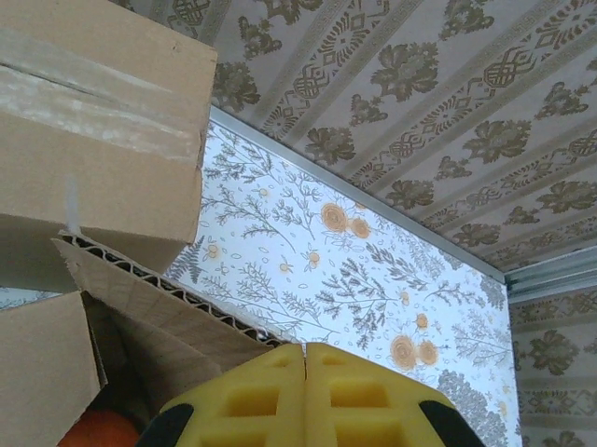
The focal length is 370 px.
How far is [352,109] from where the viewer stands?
42.2 cm

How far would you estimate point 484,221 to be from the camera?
21.25 inches

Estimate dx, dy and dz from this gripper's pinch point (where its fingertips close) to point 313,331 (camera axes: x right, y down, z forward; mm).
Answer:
(12, 78, 289)

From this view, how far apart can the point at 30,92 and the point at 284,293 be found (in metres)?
0.28

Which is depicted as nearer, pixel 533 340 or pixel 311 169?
pixel 311 169

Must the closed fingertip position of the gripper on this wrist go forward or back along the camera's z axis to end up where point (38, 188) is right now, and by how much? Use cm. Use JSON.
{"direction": "forward", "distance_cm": 6.0}

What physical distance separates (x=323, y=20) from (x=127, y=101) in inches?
9.14

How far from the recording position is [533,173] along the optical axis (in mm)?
447

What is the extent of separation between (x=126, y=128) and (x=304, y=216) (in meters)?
0.27

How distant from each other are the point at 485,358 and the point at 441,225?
0.655ft

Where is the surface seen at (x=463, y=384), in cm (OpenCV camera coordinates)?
(20.7, 20.6, 46.2)

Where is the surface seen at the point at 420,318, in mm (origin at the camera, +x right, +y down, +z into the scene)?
(153, 123, 467)

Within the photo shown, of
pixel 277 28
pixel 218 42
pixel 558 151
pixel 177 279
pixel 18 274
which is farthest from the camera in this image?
pixel 558 151

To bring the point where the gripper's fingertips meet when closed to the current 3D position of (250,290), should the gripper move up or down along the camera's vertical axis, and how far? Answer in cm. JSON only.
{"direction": "down", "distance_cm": 3.1}

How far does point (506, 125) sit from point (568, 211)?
18.9 centimetres

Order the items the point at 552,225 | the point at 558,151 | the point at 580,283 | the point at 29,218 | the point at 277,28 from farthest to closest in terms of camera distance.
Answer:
1. the point at 580,283
2. the point at 552,225
3. the point at 558,151
4. the point at 277,28
5. the point at 29,218

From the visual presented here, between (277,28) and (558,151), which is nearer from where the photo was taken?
(277,28)

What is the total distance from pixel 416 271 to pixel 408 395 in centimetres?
45.4

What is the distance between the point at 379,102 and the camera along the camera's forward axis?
40.7cm

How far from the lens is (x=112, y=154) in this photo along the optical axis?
17.4cm

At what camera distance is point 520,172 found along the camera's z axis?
45.0 centimetres

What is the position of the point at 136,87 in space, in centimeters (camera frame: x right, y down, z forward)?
(-8.8, -7.3, 19.3)

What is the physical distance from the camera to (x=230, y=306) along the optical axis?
1.139ft

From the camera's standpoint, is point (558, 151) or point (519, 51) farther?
point (558, 151)

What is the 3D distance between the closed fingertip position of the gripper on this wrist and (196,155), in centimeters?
13.8

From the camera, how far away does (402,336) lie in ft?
1.45

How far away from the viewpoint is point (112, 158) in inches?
6.82
